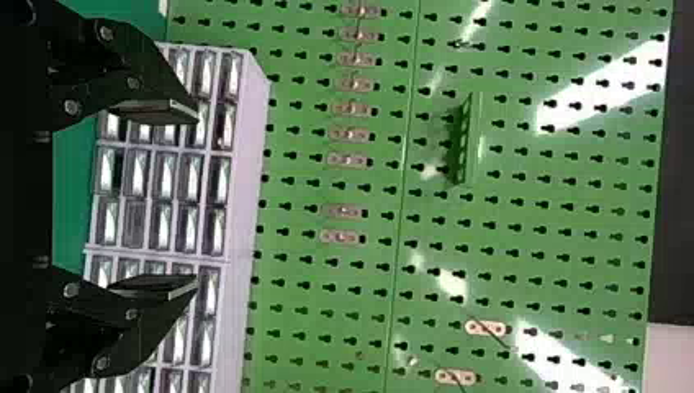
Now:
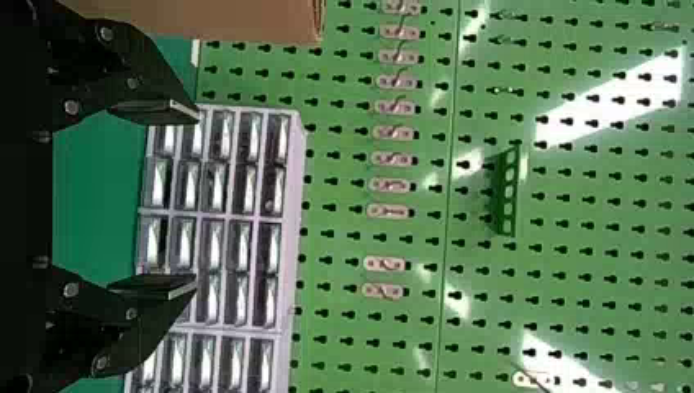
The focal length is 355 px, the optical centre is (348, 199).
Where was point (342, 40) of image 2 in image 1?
out of view
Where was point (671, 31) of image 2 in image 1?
out of view
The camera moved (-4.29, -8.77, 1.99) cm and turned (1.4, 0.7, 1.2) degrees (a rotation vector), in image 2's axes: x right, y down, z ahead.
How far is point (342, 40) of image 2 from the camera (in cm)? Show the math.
In image 1: out of view, so can't triangulate
Depth ≈ 77.0 cm
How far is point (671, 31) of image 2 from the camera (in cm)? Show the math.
In image 1: out of view, so can't triangulate
Depth ≈ 76.8 cm
